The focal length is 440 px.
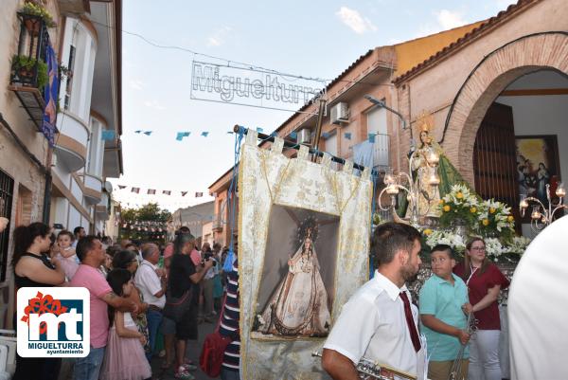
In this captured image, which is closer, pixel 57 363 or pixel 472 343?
pixel 57 363

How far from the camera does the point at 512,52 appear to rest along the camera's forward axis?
30.1ft

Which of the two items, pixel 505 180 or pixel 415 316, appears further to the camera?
pixel 505 180

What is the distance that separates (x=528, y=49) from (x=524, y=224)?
4769mm

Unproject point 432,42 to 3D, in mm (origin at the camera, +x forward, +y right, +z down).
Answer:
(14500, 4924, -4908)

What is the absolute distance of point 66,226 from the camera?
12.9 m

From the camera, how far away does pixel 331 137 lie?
1872 centimetres

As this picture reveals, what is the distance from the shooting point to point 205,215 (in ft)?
150

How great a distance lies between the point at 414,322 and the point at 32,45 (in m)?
6.73

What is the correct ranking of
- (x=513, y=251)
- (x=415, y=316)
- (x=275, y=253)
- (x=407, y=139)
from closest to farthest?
(x=415, y=316), (x=275, y=253), (x=513, y=251), (x=407, y=139)

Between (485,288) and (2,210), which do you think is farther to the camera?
(2,210)

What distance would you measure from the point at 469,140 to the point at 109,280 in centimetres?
903

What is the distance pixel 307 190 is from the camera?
352 centimetres

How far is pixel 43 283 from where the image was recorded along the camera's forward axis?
3531 mm

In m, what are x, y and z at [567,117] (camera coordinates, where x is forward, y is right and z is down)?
(12.15, 7.89, -2.00)

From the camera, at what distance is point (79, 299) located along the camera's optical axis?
11.9ft

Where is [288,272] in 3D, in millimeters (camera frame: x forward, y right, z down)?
(3354, 33, 633)

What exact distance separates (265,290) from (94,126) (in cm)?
1510

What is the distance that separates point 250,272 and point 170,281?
2.77 metres

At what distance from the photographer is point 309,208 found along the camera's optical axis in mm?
3498

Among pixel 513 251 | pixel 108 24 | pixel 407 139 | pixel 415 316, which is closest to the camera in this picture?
pixel 415 316

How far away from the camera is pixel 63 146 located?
9.48 m

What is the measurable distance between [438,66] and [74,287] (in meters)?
10.6
